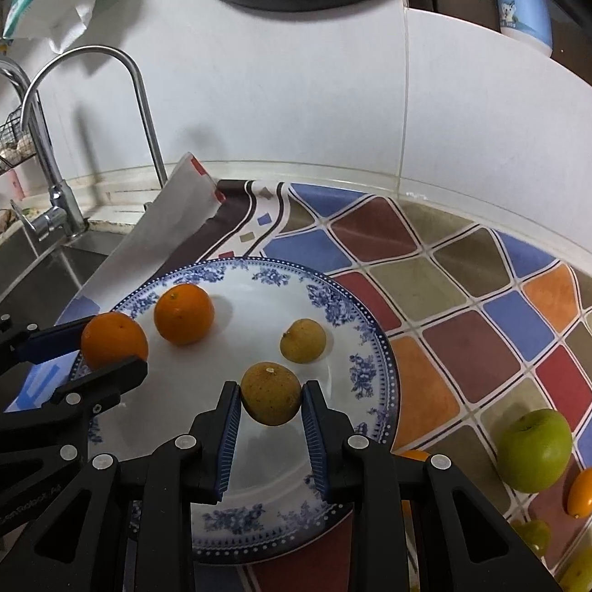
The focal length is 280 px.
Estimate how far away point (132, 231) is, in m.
0.229
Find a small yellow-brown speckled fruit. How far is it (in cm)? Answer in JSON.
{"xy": [270, 392], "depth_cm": 11.1}
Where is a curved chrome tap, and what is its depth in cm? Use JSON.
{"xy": [140, 91], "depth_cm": 17.5}
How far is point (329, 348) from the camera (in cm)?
17.6
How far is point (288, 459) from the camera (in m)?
0.131
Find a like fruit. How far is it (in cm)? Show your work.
Position in the image: (303, 340)
Edge pixels: (288, 360), (320, 324)
Size in pixels = √((320 - 288)² + (360 - 324)²) = 48 px
Actual size ≈ 2.9 cm
Distance = focal length × actual size / size in pixels = 280 × 2.9 / 48 = 16.9 cm
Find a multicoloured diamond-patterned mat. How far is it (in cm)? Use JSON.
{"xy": [471, 291], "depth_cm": 20.7}
